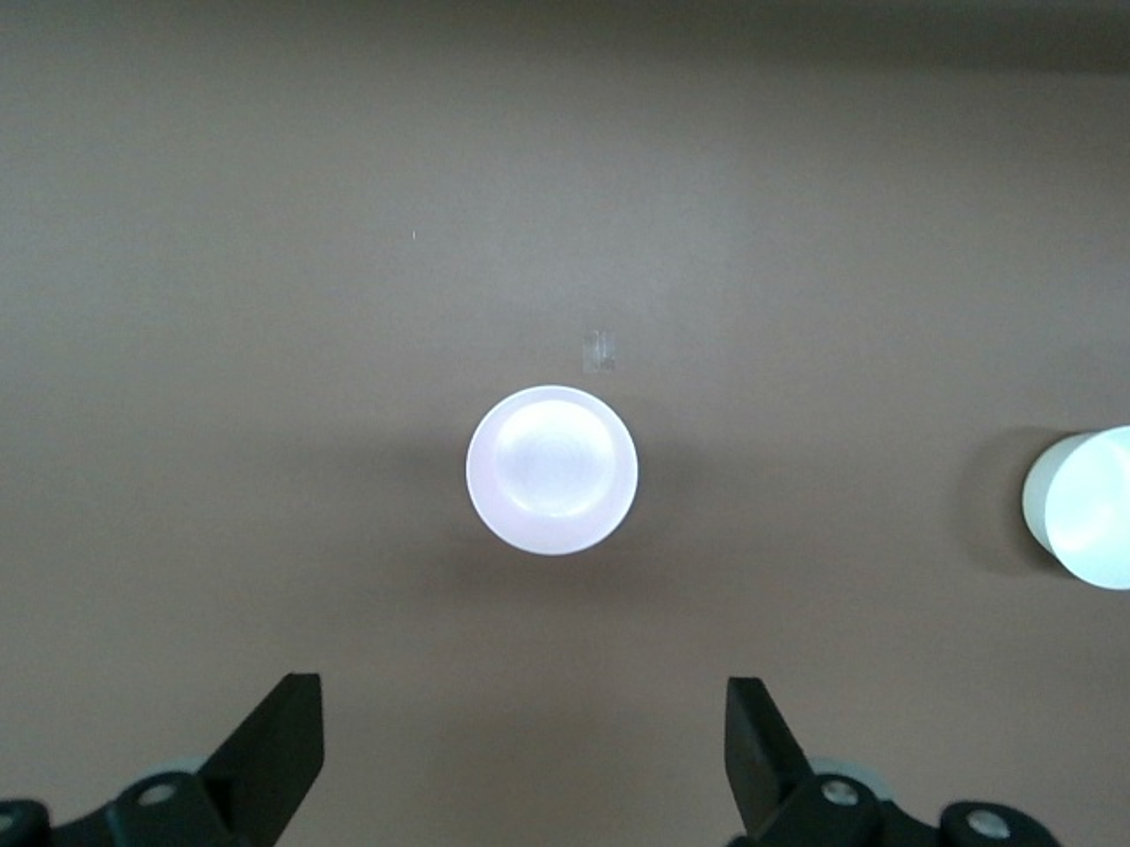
Question: Tell me the distance between the camera and the white bowl @ (1084, 507). [millimeters]
Answer: 516

Question: What's the depth to the pink bowl @ (549, 472), in millimeters?
Answer: 525

Question: Using depth, how far is the white bowl @ (1084, 507) from the pink bowl @ (549, 472), in millimeters?
Answer: 408

Question: Looking at the picture, what's the actual width of the pink bowl @ (549, 472), in millimeters?
Answer: 123

